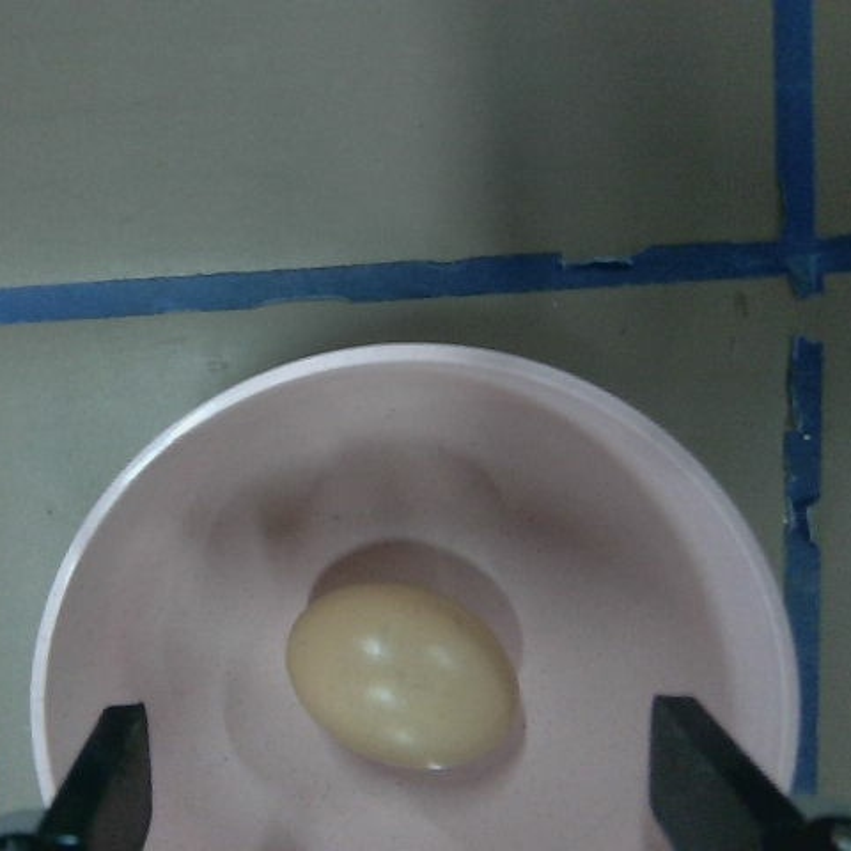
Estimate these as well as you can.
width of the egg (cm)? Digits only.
5.6

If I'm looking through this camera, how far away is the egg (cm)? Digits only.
19.5

